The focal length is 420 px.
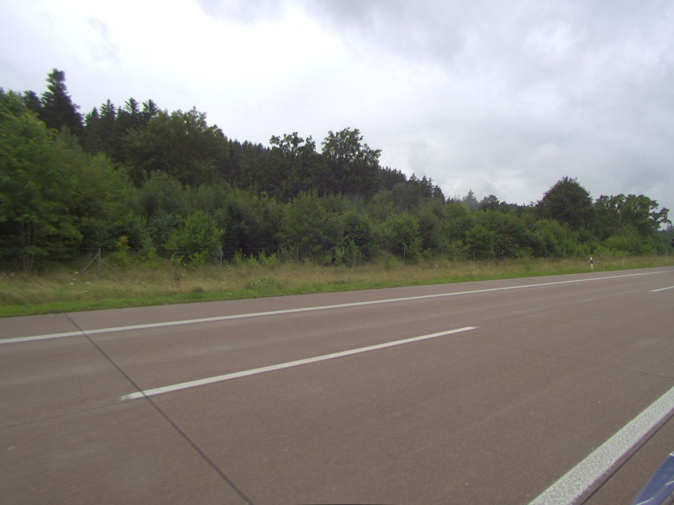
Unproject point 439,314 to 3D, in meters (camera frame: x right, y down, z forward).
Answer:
(2.30, 1.35, 9.34)

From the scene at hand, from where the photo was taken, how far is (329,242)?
115 ft

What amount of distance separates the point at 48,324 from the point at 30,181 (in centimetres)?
1953

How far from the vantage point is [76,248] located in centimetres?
2332

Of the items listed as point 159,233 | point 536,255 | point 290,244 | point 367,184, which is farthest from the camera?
point 367,184

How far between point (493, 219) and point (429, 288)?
3627 centimetres

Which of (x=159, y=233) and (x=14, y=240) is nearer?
(x=14, y=240)

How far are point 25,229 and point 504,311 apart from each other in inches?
915

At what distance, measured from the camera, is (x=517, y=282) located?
18747 mm

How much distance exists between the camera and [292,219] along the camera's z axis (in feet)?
114

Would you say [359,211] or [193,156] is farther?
[193,156]

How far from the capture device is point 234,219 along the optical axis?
34.7 m

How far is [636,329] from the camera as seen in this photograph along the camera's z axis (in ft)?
25.3

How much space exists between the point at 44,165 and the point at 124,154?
56.1 metres

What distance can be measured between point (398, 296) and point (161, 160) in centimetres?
5463

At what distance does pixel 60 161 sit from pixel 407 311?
1932 cm

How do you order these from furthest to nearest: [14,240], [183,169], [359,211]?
[183,169] → [359,211] → [14,240]

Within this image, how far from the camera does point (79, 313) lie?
9432mm

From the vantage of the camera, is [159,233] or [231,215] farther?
[231,215]

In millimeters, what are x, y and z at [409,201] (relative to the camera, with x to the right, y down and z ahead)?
(11103, -7549, 63806)

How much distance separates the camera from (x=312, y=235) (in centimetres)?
3327

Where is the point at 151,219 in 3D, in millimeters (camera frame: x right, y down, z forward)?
(-13204, -2304, 30085)

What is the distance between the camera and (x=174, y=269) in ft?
80.7
